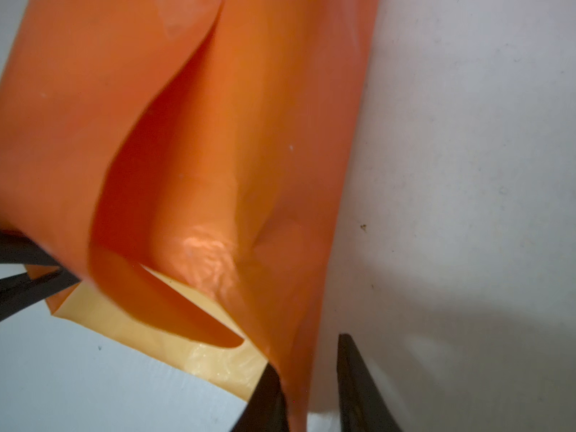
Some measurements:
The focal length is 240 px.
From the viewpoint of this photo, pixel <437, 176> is eleven centimetres away.
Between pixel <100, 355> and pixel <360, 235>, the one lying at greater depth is pixel <100, 355>.
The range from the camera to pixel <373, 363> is ten centimetres.
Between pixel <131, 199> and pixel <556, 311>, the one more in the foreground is pixel <131, 199>.
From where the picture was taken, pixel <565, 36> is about ten centimetres away.
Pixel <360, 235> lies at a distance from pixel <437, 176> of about four centimetres.
